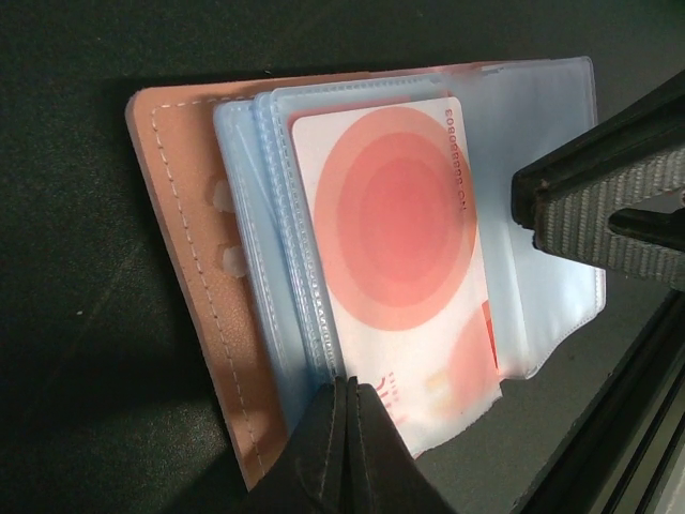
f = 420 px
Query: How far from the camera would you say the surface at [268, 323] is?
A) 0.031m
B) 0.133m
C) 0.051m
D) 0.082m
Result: D)
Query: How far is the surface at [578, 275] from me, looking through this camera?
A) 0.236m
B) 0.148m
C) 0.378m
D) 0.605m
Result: B)
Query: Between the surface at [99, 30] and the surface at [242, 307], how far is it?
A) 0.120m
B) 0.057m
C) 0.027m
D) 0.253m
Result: B)
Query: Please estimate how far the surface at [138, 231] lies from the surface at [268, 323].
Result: 0.030m
